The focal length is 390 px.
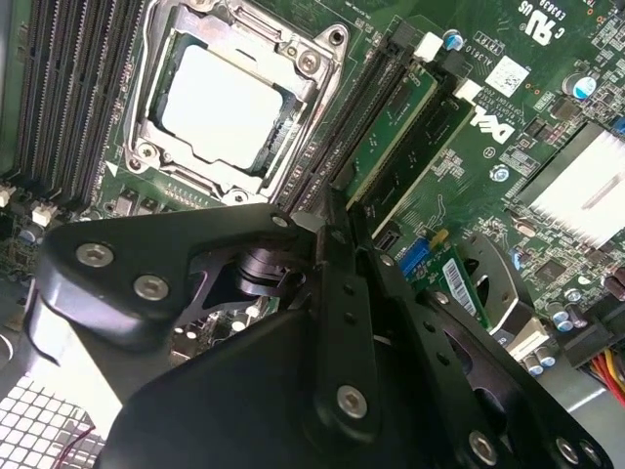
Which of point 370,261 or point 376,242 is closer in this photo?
point 370,261

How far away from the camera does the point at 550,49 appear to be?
5.79 inches

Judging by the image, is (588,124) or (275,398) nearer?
(275,398)

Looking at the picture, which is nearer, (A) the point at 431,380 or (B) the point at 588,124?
(A) the point at 431,380

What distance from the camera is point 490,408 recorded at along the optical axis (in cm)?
9.7

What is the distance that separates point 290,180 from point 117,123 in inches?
3.25

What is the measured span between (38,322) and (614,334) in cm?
24.1

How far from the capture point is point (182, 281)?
0.258ft

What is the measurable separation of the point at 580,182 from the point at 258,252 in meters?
0.137

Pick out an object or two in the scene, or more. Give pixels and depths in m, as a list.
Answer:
- CPU socket (223, 103): 0.160 m

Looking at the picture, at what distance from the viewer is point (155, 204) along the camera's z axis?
0.196 m

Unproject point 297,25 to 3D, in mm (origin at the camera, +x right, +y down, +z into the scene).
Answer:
(-5, -79, 148)

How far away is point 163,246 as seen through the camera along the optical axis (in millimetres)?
85

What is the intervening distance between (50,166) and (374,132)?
0.511 feet

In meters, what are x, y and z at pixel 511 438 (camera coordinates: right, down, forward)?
(0.046, 0.048, 0.088)

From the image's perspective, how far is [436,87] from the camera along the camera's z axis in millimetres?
147

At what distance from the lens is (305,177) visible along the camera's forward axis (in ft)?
0.594

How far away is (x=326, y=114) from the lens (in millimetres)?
164
